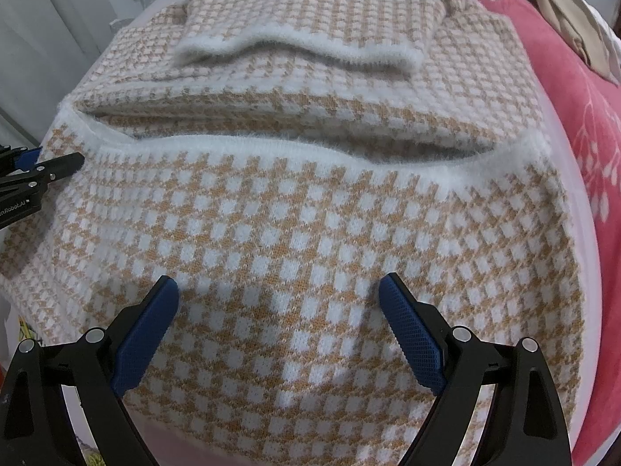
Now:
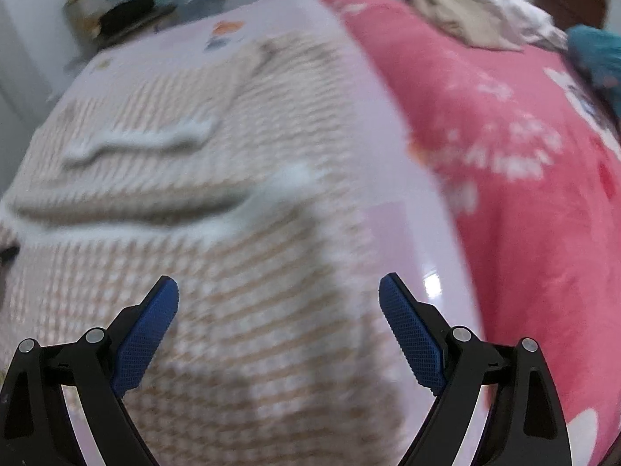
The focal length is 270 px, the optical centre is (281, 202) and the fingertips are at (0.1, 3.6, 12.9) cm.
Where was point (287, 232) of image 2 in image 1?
[527, 198]
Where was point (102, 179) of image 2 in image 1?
[263, 78]
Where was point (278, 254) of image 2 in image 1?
[515, 220]
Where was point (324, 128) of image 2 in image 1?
[529, 104]
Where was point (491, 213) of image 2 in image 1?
[616, 226]
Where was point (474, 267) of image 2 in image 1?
[602, 271]
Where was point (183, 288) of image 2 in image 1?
[415, 244]
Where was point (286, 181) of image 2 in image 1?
[537, 146]
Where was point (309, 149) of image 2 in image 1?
[524, 119]
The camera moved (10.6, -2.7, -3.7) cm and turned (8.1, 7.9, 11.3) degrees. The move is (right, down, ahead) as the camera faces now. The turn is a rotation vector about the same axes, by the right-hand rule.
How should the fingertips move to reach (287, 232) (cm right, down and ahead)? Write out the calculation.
In image 1: (527, 198)
Lens distortion: too large to triangulate
Depth by eye ~ 14.6 cm
Right of the camera = (x - centre x) * depth / focal length = (287 - 281) * 14.6 / 270 = 0.3 cm
Down from the camera = (y - centre y) * depth / focal length = (232 - 202) * 14.6 / 270 = 1.6 cm
From the fingertips = (right, down, depth) - fingertips = (0.3, 1.6, 14.6) - (0.1, 3.6, 12.9) = (0.2, -2.0, 1.7) cm
Between the fingers? no
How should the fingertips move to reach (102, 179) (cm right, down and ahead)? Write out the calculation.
In image 1: (263, 78)
Lens distortion: too large to triangulate
Depth by eye ~ 18.9 cm
Right of the camera ~ -15.0 cm
Down from the camera ~ -2.0 cm
From the fingertips = (right, down, depth) - fingertips = (-15.0, -2.0, 18.9) - (0.1, 3.6, 12.9) = (-15.1, -5.6, 6.0) cm
Between the fingers? no
